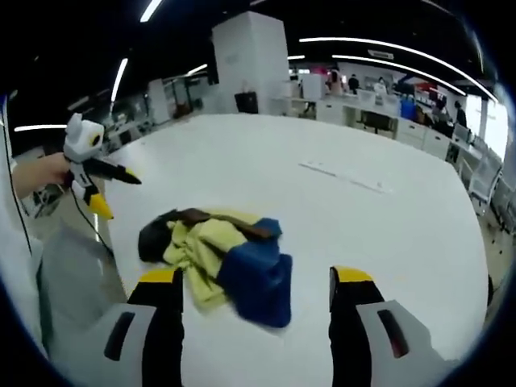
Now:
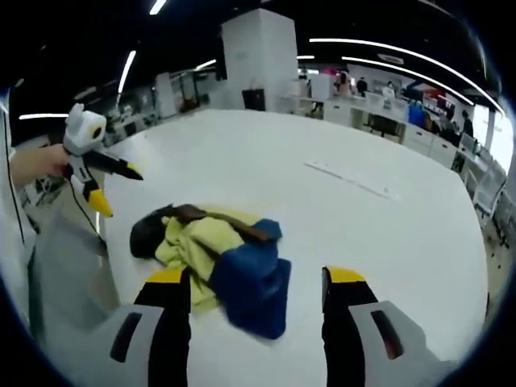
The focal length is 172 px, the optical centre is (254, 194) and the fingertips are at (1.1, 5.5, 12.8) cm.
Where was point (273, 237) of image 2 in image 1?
[274, 234]
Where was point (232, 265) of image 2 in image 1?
[238, 262]
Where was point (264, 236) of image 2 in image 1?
[265, 234]
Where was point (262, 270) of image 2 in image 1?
[265, 265]
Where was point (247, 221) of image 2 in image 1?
[248, 220]
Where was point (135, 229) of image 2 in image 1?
[143, 234]
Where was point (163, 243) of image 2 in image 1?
[170, 245]
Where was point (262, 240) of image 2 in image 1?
[264, 237]
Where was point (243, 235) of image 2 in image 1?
[245, 234]
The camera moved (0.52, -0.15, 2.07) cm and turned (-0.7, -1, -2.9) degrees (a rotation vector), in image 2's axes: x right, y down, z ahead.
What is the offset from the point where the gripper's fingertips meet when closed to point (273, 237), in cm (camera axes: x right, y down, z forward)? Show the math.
Match in image 1: (274, 234)
Lens distortion: small
Corrected for the turn = (274, 234) rotated by (0.7, 1, 2.9) degrees = (275, 233)
Shift in y = 233 − 237 = -4 px, too small to triangulate
Depth ≈ 27.6 cm
Right of the camera ≈ 3.1 cm
Down from the camera ≈ 7.2 cm
Offset = (right, down, depth) − fingertips = (3.1, 7.2, 27.6) − (1.1, 5.5, 12.8) = (2.0, 1.7, 14.8) cm
Is that point where the fingertips would close? no
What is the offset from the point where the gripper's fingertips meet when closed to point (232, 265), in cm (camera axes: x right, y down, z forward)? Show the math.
Match in image 1: (238, 262)
Lens distortion: small
Corrected for the turn = (238, 262) rotated by (0.7, 1, 2.9) degrees = (238, 259)
Shift in x = 238 − 232 = 6 px, too small to triangulate
Depth ≈ 17.4 cm
Right of the camera ≈ -2.4 cm
Down from the camera ≈ 7.8 cm
Offset = (right, down, depth) − fingertips = (-2.4, 7.8, 17.4) − (1.1, 5.5, 12.8) = (-3.5, 2.3, 4.6) cm
Is that point where the fingertips would close? no
